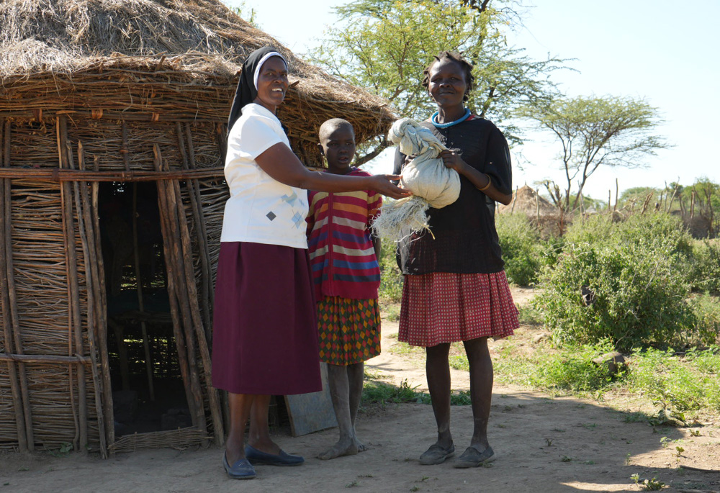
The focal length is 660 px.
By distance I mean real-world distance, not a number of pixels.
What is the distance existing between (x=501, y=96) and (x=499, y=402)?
1024cm

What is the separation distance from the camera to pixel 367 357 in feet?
12.2

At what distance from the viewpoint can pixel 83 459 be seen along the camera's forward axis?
3.78 meters

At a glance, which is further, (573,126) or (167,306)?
(573,126)

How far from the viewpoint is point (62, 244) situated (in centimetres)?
388

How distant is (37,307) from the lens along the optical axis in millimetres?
3881

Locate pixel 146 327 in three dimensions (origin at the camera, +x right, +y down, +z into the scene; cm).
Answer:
(-192, 72, 589)

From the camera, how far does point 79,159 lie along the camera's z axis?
12.6 feet

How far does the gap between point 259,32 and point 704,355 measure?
434 cm

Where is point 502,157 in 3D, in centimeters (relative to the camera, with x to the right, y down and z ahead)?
(71, -45, 329)

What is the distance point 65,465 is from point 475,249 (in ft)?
8.46

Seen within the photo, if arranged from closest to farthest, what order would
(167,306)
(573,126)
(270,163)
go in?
(270,163)
(167,306)
(573,126)

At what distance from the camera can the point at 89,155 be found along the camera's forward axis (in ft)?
12.8

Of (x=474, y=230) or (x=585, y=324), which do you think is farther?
(x=585, y=324)

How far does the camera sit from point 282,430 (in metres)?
4.36

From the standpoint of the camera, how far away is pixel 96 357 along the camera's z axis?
3848mm

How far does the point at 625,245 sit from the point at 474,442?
4.41 m

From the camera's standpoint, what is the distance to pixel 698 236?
18.7 m

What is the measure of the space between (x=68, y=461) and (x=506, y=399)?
3134 millimetres

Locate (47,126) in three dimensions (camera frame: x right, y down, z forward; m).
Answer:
(-1.86, -0.72, 3.91)

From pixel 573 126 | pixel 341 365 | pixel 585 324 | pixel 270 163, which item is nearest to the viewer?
pixel 270 163

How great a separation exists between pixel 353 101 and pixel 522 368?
3.30m
